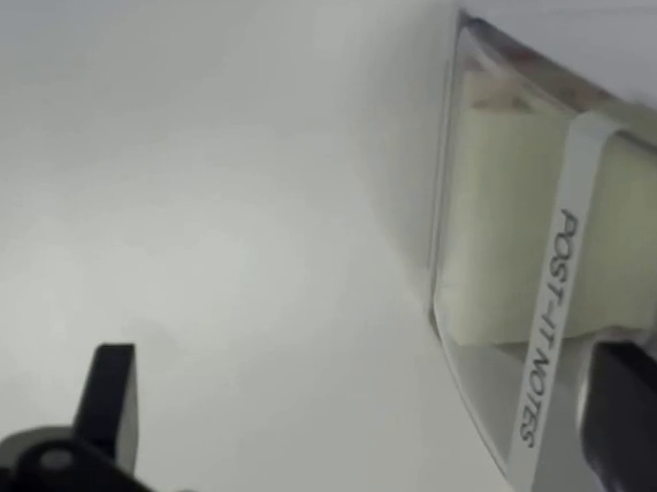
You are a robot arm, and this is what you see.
In this image, the depth of the spot at pixel column 178, row 32 is roughly 9.7 inches.
The distance between the lens and the spot at pixel column 529, row 379 is 8.5 inches.
From the lens, the spot at pixel column 648, row 385 is about 5.8 inches away.
From the spot at pixel column 529, row 379 to the spot at pixel column 613, row 341 it is 2.1 inches.
Looking at the spot at pixel column 18, row 167 and the spot at pixel column 382, row 312, the camera sits closer to the spot at pixel column 18, row 167.
Along the optical axis, the spot at pixel column 474, row 100 is offset behind the spot at pixel column 613, row 341 by 3.4 inches.
The Euclidean distance from the spot at pixel column 382, row 312 to the spot at pixel column 648, row 385 measures 6.6 inches.
